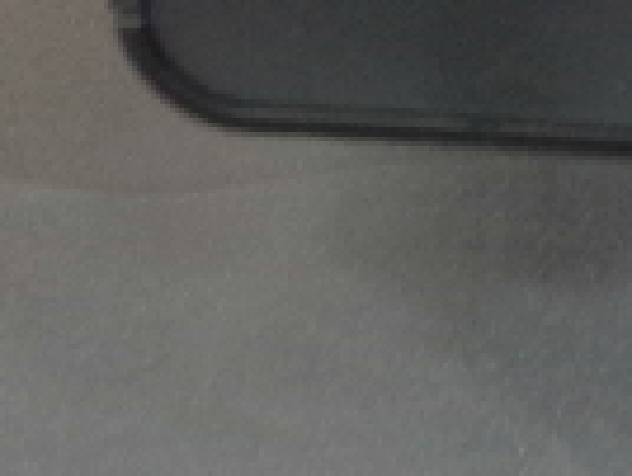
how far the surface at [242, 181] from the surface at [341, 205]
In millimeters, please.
30 mm
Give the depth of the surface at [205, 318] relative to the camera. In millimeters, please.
341 mm
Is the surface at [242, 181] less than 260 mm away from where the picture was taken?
no
